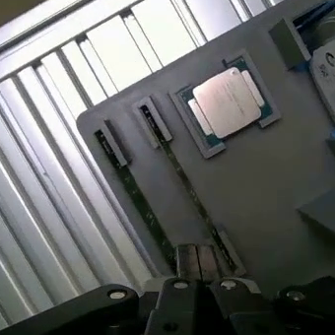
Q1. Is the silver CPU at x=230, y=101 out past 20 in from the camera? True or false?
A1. false

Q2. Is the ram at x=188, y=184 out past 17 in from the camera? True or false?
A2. false

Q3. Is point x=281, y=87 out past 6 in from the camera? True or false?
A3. true

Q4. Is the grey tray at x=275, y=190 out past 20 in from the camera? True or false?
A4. false

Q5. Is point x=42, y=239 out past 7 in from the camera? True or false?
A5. true

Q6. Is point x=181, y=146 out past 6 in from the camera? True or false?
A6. true

